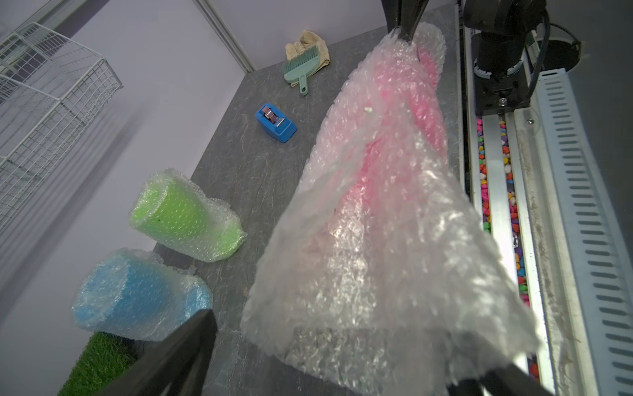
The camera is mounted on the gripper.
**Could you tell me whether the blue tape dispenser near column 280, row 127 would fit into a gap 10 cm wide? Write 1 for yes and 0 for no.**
1

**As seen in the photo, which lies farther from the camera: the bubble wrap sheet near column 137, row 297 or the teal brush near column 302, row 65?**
The teal brush

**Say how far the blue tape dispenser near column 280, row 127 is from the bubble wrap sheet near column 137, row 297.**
Approximately 40.2 cm

